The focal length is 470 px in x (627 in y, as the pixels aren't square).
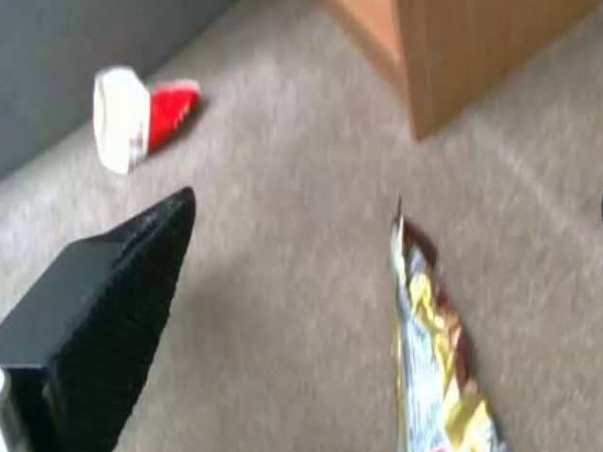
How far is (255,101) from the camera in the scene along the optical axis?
25.43 inches

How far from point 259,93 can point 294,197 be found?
17.1 centimetres

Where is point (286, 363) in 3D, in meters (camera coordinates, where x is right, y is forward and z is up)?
(-0.012, 0.417, -0.090)

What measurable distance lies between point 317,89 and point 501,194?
0.276m

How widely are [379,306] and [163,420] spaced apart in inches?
8.09

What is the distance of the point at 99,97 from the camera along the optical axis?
645mm

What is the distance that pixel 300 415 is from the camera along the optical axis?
0.384 metres

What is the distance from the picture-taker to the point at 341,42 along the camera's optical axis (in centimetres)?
64.4

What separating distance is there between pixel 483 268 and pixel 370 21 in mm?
269

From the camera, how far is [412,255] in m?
0.401

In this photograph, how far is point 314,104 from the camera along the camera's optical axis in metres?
0.600

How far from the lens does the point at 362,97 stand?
22.55 inches

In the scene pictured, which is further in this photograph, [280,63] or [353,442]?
[280,63]

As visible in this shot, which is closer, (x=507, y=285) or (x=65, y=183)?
(x=507, y=285)

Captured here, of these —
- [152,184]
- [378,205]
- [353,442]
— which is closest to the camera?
[353,442]

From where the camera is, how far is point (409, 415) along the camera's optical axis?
0.342m

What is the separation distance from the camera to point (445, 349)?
0.349 meters

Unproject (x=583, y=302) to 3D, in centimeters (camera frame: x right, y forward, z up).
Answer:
(22.3, 34.6, -4.6)

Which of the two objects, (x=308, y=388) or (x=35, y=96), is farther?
(x=35, y=96)

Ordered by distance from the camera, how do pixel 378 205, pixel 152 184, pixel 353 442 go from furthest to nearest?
pixel 152 184
pixel 378 205
pixel 353 442

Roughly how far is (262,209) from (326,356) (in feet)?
0.585

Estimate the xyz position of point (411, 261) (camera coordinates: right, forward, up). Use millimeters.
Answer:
(96, 397, -23)

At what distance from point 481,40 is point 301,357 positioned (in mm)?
303
